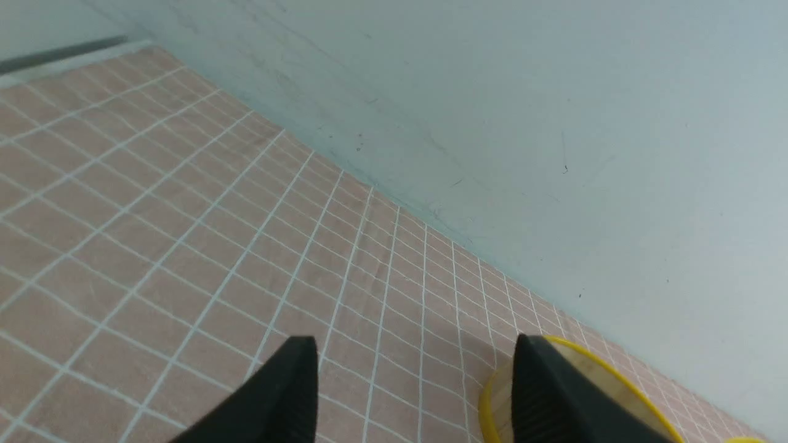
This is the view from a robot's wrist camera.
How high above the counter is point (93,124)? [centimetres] 0.0 centimetres
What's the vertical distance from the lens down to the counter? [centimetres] 28.1 centimetres
